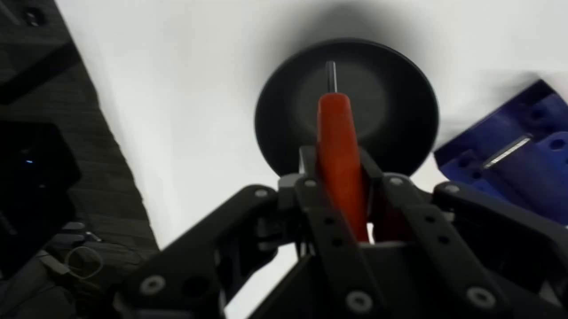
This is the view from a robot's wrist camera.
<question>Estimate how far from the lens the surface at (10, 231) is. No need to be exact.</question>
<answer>The surface at (10, 231) sits about 58 in away.</answer>
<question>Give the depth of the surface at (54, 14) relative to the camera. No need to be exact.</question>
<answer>It's 51 in away.</answer>
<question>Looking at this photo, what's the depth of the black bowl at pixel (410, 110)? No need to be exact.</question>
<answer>Roughly 13 in from the viewpoint.</answer>
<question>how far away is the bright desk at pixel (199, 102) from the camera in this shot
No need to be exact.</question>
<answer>Looks like 16 in.</answer>
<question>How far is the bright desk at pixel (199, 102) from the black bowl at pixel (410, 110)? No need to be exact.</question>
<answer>Close to 10 in.</answer>
